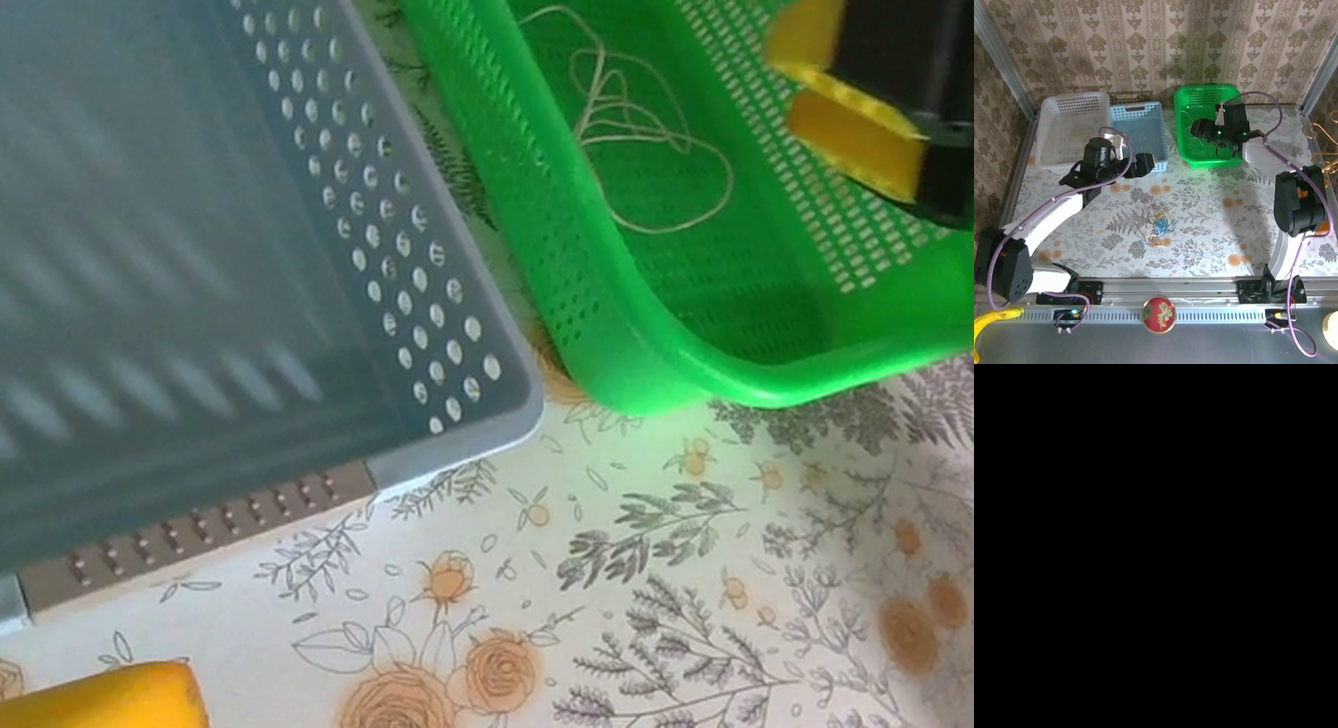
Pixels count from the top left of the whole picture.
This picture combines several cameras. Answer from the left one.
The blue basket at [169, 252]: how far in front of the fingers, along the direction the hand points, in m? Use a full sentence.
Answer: The forward distance from the fingertips along the gripper's pointing direction to the blue basket at [169, 252] is 0.223 m.
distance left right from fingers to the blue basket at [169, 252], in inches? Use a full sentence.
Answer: I need to move sideways to line up with the blue basket at [169, 252], and the move is 6.2 in left.
